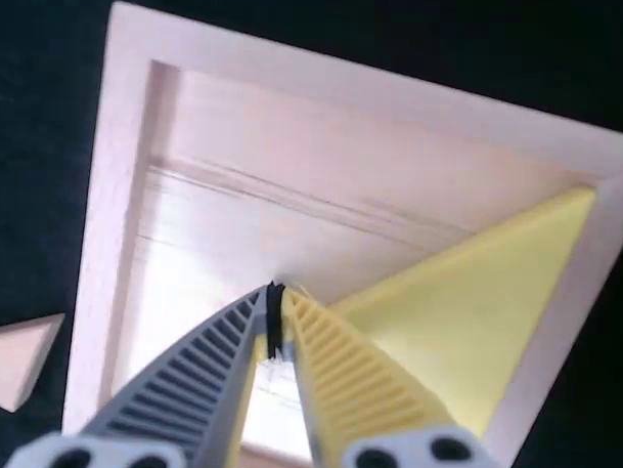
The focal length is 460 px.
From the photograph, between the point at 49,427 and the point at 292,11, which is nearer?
the point at 292,11

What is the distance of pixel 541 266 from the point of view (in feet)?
0.38

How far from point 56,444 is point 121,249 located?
6.1cm

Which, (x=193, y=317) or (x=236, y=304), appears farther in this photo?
(x=193, y=317)

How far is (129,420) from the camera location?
8.1 cm

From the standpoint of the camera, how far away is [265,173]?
0.12 metres

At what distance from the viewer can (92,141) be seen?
11.9 cm

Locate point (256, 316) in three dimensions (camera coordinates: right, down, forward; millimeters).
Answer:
(-13, 20, 111)

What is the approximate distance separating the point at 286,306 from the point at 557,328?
69mm

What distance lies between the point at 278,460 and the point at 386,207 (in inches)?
3.28

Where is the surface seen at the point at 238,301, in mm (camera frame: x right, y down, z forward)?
(-18, 16, 113)

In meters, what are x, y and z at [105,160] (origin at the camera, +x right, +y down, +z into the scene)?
(-0.052, -0.019, 0.117)

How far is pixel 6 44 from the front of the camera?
11.3 centimetres

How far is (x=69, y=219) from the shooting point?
125mm

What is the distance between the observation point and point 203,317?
132mm

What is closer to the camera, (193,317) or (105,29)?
(105,29)

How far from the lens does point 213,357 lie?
0.325 feet

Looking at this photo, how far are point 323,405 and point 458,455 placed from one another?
0.03 m

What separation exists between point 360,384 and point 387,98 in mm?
63

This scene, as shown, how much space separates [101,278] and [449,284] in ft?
0.30

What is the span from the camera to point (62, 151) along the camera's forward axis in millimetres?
120
